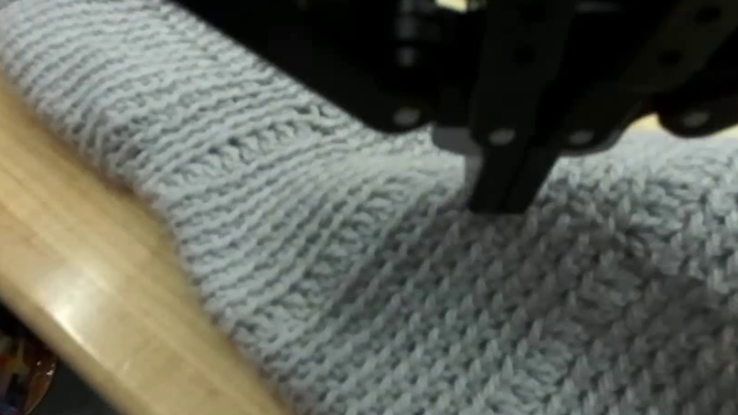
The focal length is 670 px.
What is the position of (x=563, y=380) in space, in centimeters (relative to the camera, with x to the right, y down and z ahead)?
(4.1, 3.6, 14.0)

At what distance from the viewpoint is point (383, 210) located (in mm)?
161

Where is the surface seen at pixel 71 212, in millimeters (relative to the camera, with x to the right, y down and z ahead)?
(-93, 2, 209)

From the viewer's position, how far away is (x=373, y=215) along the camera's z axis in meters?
0.16

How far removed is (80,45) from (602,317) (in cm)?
16.9

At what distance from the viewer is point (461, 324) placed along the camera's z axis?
0.488 ft

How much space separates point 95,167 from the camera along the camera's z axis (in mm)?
215

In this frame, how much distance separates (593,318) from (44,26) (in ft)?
0.60

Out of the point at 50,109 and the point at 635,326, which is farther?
the point at 50,109

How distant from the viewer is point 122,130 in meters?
0.20

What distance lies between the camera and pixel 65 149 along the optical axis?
220 millimetres

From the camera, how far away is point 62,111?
20.3 cm

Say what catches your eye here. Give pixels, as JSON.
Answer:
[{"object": "knit", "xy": [465, 347]}]

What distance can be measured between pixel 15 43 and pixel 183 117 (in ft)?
0.21

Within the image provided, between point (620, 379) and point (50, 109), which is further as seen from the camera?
point (50, 109)

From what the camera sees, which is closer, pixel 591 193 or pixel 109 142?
pixel 591 193

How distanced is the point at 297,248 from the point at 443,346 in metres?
0.04

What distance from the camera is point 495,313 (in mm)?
147
